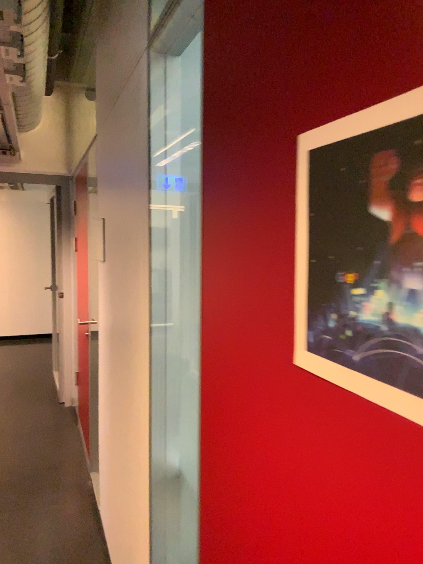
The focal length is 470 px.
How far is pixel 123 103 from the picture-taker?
5.88 ft

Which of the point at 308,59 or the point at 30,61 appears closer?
the point at 308,59

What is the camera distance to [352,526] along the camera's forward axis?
486mm

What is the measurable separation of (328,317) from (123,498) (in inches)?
70.0

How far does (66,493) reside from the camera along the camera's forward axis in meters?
2.94

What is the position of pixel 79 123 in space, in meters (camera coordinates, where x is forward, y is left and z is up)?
(4.21, 1.18, 1.37)

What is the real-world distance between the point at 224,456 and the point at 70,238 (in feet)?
12.1

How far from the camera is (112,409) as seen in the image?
1.98m

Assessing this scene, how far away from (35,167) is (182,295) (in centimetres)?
331

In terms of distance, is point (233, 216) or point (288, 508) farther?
point (233, 216)

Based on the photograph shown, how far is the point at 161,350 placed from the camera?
53.4 inches

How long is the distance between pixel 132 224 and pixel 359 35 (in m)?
1.29

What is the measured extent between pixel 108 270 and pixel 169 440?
74 cm

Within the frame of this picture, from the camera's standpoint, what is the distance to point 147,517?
4.69ft

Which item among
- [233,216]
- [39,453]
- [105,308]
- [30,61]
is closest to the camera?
[233,216]

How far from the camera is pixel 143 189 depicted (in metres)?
1.60

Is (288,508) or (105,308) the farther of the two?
(105,308)

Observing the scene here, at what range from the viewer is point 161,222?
1.34 meters

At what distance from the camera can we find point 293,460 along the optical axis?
0.60 metres

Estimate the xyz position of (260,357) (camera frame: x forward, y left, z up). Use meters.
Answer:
(0.68, -0.07, -0.12)

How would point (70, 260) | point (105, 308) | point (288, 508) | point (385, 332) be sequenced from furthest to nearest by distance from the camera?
point (70, 260), point (105, 308), point (288, 508), point (385, 332)

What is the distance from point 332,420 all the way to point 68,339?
404 cm

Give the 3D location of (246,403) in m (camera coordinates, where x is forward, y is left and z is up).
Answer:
(0.73, -0.06, -0.20)
